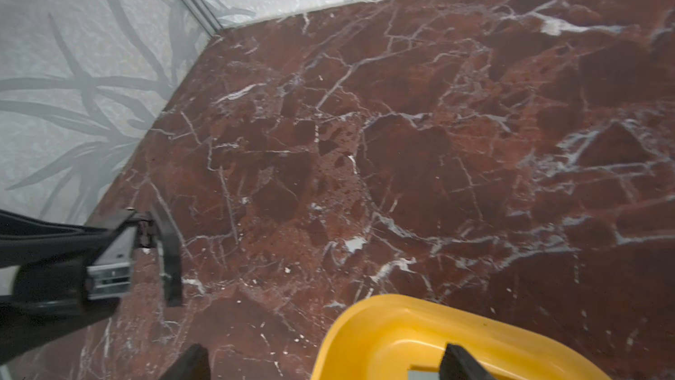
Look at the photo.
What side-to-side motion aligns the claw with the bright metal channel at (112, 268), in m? left: 0.094 m
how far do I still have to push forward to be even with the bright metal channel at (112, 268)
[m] roughly 0.048 m
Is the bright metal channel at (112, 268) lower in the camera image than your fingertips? no
